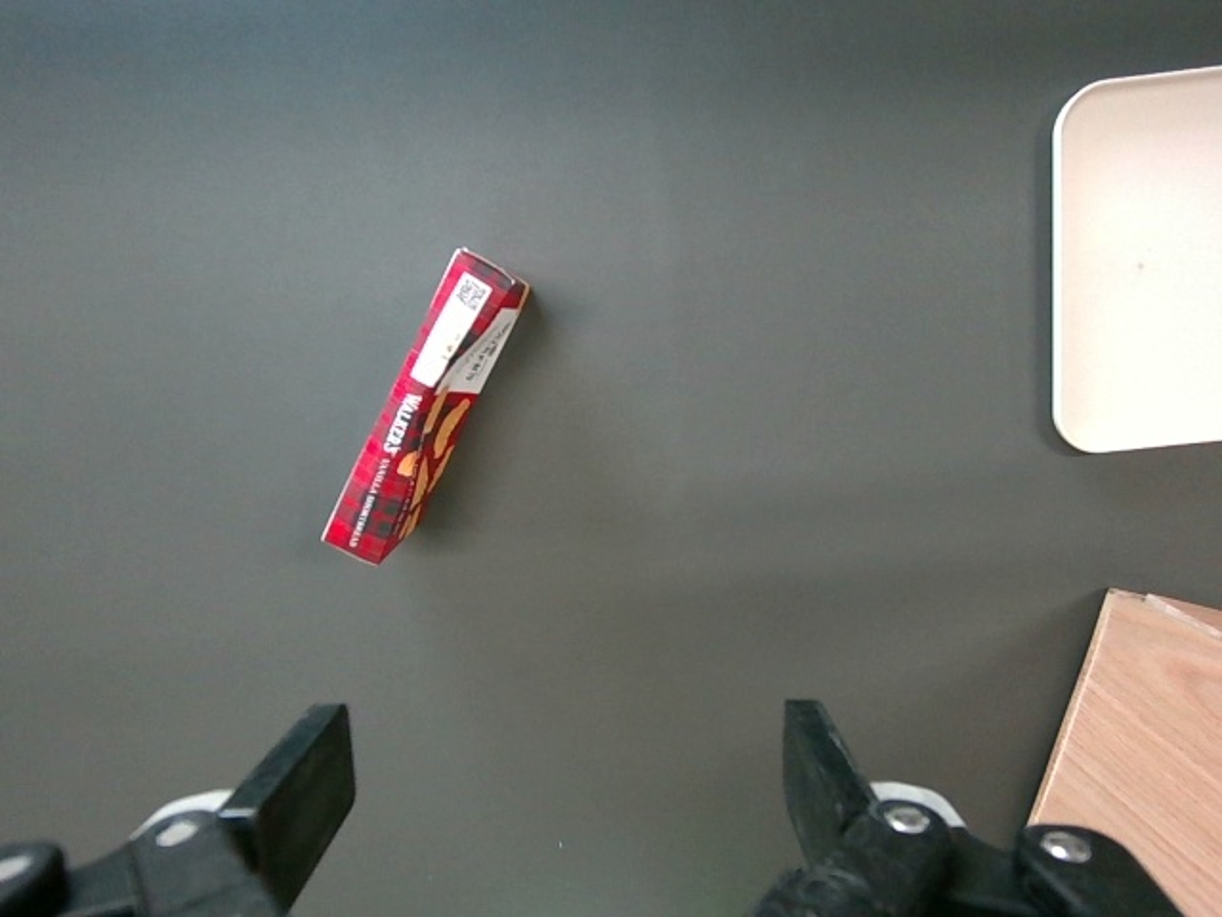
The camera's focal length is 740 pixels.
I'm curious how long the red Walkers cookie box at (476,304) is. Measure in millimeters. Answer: 214 mm
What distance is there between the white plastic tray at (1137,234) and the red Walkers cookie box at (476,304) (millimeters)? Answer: 486 mm
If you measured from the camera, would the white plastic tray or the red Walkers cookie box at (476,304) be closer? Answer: The red Walkers cookie box
